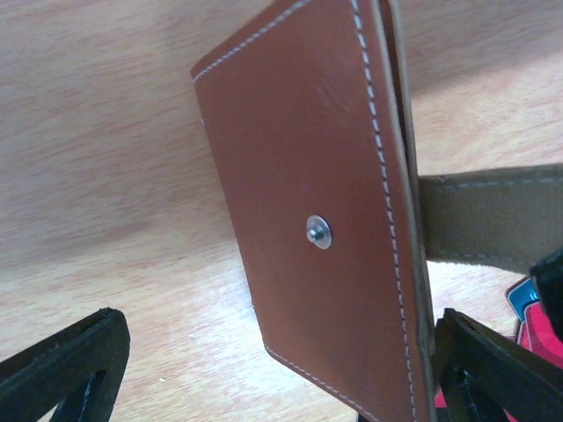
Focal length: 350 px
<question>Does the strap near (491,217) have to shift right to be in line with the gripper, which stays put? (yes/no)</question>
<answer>no</answer>
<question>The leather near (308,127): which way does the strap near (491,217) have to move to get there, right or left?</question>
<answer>left</answer>
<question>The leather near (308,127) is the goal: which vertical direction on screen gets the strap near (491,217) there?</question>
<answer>up</answer>
